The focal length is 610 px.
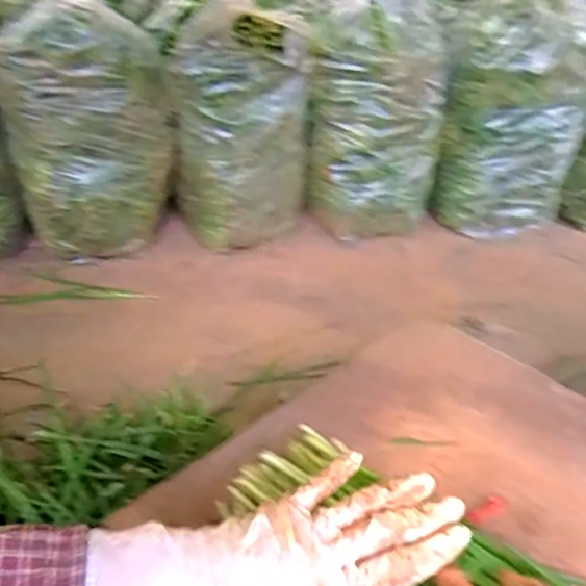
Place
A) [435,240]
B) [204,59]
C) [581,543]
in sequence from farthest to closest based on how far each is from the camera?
[435,240] → [204,59] → [581,543]

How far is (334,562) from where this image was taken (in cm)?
32.2

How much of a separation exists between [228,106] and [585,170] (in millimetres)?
904

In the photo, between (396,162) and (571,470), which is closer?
(571,470)

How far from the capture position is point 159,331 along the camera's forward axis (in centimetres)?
118.7

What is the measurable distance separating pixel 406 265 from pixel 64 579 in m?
1.342

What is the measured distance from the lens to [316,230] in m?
1.553

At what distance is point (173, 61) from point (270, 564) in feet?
3.796

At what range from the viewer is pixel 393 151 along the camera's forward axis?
1464mm

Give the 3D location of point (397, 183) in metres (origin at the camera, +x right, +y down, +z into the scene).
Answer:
(0.242, -0.252, 1.504)

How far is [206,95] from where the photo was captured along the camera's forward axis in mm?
1284

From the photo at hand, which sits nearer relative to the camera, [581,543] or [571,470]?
[581,543]

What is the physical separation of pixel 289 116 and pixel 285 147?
0.064m

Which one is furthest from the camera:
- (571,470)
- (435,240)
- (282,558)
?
(435,240)

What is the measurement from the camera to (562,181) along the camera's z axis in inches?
62.08

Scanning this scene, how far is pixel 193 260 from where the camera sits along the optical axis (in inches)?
57.50

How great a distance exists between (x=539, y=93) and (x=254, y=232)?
69.2 centimetres

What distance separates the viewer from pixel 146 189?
1421 mm

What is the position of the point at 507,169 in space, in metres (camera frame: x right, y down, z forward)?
(0.498, -0.283, 1.511)

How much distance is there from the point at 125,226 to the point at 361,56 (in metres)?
0.616

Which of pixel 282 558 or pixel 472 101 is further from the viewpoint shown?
pixel 472 101

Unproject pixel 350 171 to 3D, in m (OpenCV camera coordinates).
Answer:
(0.128, -0.275, 1.463)

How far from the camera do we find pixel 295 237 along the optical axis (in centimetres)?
153.1
